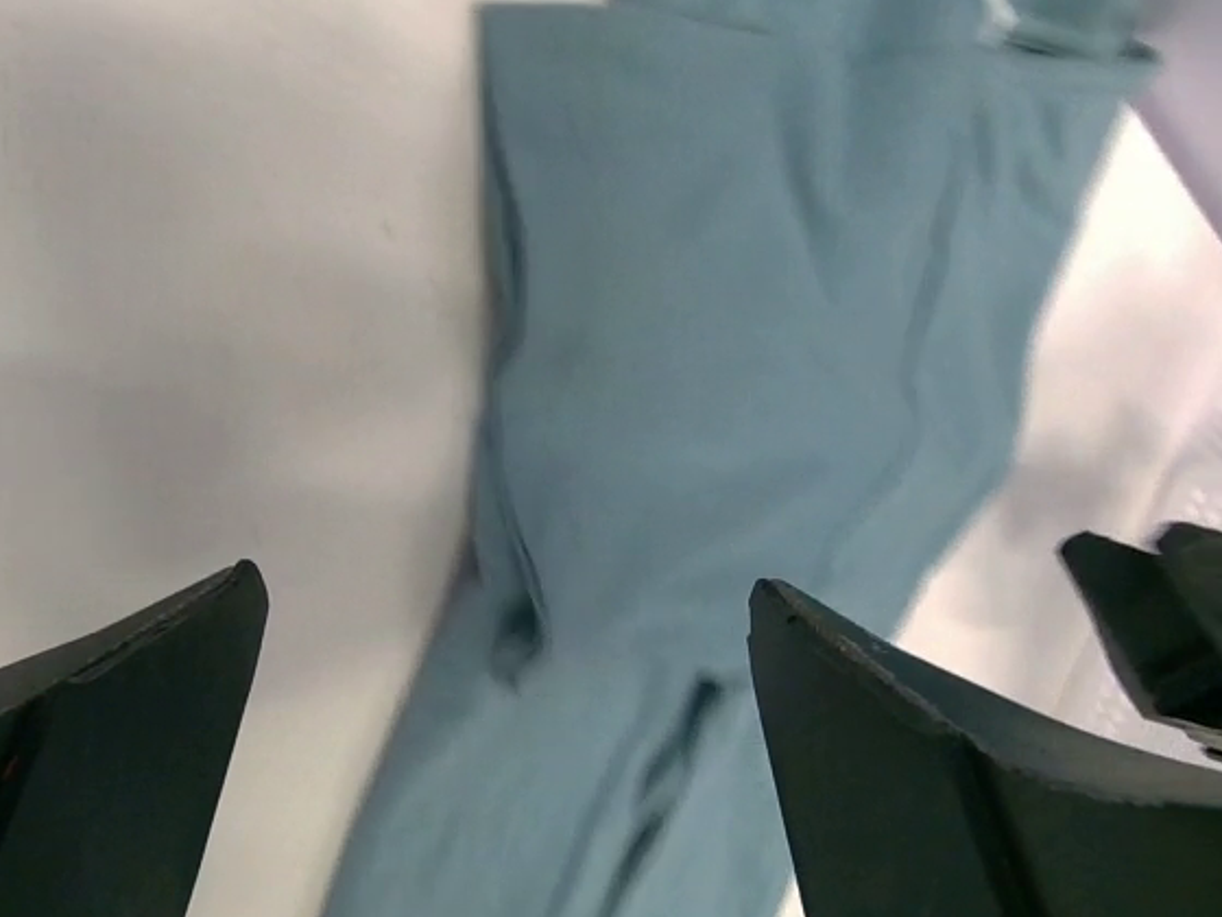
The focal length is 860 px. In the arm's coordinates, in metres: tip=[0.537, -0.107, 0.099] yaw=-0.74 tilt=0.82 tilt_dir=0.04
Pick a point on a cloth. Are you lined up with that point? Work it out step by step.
Cloth: at (786, 184)
Where the gripper would land, going straight down: (329, 479)
Offset right in the image ≈ 0.134 m
Offset up in the image ≈ 0.068 m
Image right, in the arm's axes = (cos(yaw), sin(yaw)) = (cos(-0.74), sin(-0.74)) = (0.738, -0.674)
Image up, in the arm's axes = (-sin(yaw), cos(yaw)) = (0.674, 0.738)
Move = offset right · image right + offset up · image up = 0.134 · (0.738, -0.674) + 0.068 · (0.674, 0.738) = (0.145, -0.040) m
Target = tip + move = (0.537, -0.107) + (0.145, -0.040) = (0.682, -0.147) m
Distance to move = √(0.145² + (-0.040)²) = 0.150 m
Lined up (within 0.02 m)? 0.150 ≥ 0.02, so no
